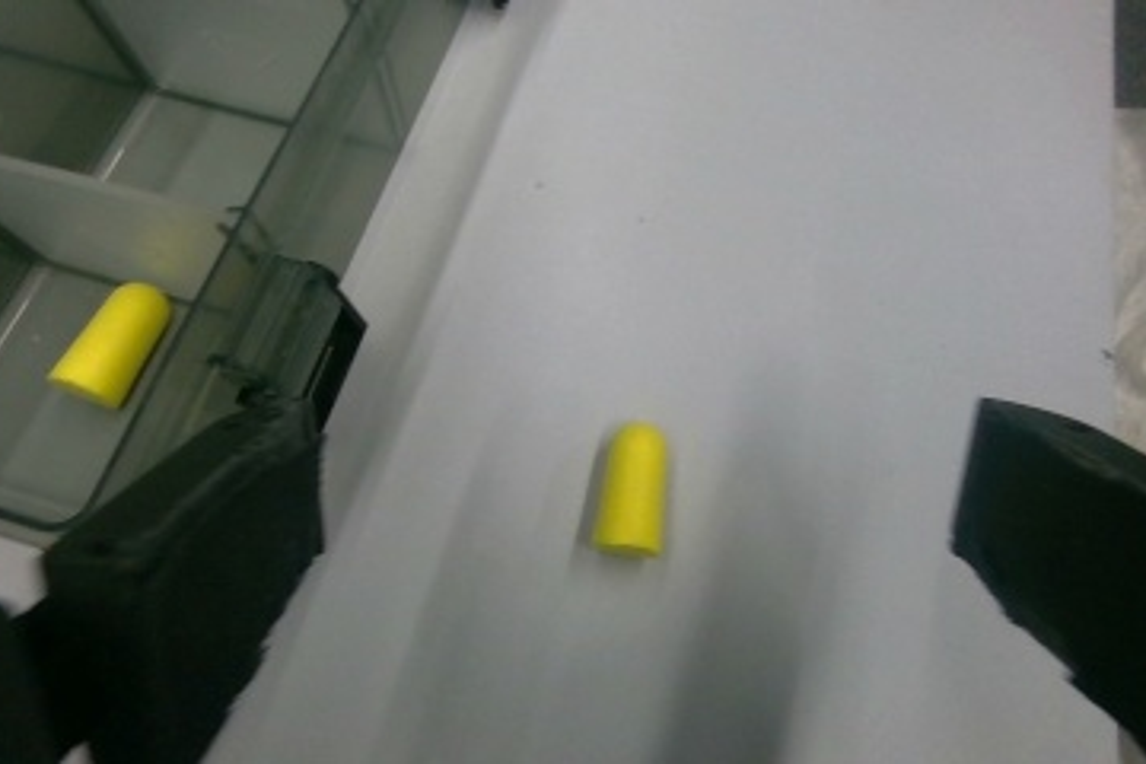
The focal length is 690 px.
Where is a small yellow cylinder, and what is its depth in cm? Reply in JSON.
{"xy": [97, 374], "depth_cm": 12.7}
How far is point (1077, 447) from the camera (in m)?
0.073
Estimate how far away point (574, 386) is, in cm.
14.5
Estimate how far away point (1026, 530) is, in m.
0.079
